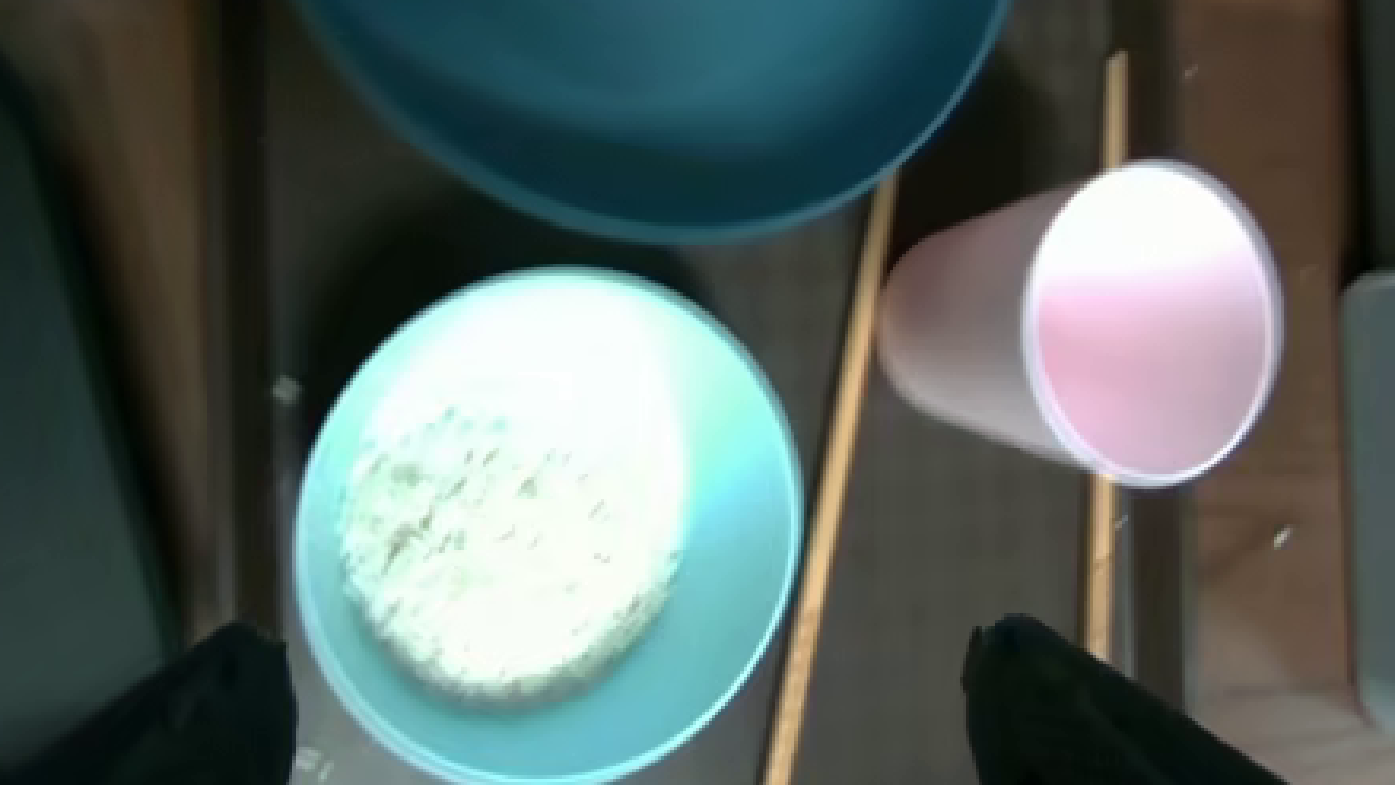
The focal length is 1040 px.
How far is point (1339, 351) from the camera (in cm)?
38.0
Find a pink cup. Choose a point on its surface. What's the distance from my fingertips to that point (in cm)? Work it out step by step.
Where the fingertips would meet: at (611, 675), depth ≈ 9.5 cm
Pink cup: at (1081, 313), depth ≈ 29.9 cm
Ahead = object depth - fingertip depth = 29.9 - 9.5 = 20.4 cm
Right of the fingertips ≈ 13.5 cm
Down from the fingertips ≈ -3.3 cm
Straight-line distance = sqrt(ahead^2 + right^2 + down^2) = sqrt(20.4^2 + 13.5^2 + (-3.3)^2) = 24.7 cm
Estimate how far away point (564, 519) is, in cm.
27.4
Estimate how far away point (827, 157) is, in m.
0.27
